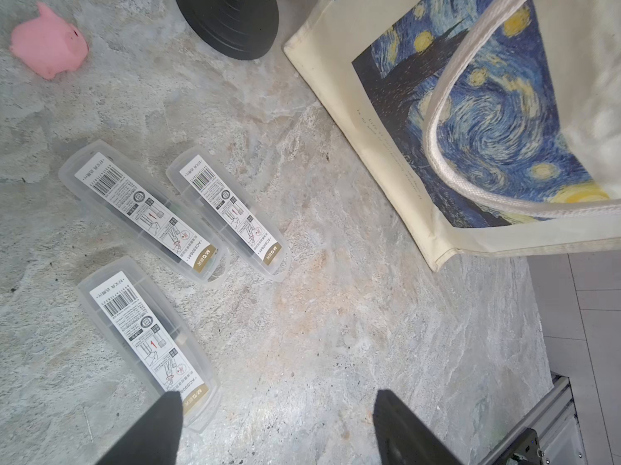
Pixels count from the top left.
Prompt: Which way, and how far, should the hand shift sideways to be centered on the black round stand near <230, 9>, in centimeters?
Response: left 5.0 cm

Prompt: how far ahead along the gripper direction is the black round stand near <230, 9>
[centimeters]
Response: 28.3 cm

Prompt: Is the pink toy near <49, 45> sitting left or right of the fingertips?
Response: left

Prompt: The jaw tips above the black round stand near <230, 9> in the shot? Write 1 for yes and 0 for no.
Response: 0

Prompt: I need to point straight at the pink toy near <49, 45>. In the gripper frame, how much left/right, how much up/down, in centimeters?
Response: left 16.0 cm, then up 11.4 cm

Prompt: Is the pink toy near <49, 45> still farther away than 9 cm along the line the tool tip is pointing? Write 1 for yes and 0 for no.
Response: 1

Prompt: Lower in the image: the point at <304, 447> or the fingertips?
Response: the point at <304, 447>

